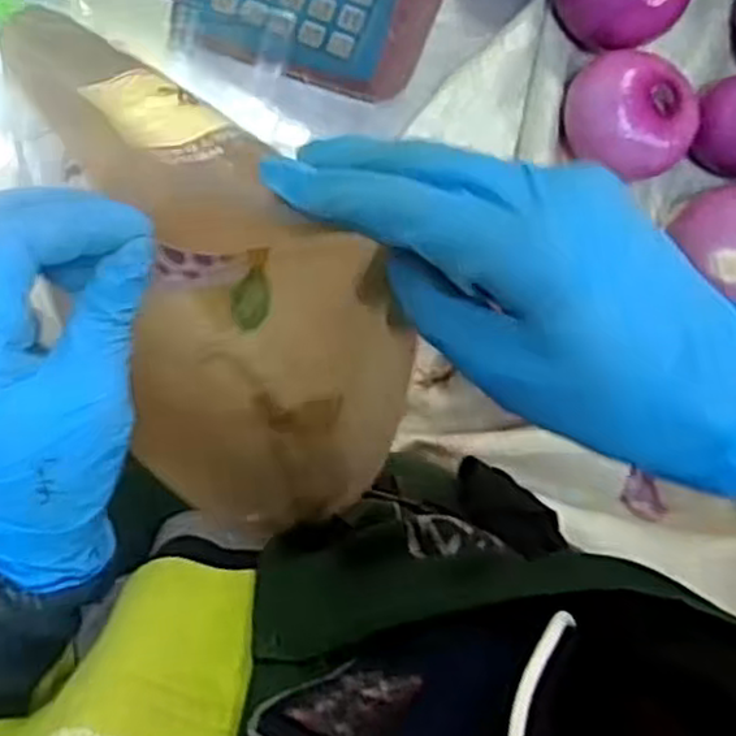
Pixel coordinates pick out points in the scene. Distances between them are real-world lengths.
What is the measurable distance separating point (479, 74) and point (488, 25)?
0.141ft

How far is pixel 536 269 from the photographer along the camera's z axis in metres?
0.247

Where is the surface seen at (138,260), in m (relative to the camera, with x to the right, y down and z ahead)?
(-0.077, -0.036, 0.272)

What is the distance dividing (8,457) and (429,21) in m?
0.465

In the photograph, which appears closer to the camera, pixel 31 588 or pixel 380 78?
pixel 31 588

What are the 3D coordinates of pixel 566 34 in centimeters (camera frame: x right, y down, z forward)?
(14.3, -24.8, 63.0)

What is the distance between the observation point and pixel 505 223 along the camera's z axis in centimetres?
24.8

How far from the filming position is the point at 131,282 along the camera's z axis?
27.3 cm

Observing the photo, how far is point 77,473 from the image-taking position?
0.902 feet

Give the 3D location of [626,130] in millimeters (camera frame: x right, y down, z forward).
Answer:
(169, -165, 597)

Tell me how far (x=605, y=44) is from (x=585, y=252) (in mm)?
442

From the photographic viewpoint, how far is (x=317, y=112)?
60.7 centimetres

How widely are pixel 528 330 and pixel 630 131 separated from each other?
1.288 feet

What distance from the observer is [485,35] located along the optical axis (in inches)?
24.67

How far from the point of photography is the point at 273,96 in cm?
58.5

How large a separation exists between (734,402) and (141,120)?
23.1 cm

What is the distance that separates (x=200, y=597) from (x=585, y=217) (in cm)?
16.8

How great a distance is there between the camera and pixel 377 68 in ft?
1.935

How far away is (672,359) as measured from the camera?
0.852 feet
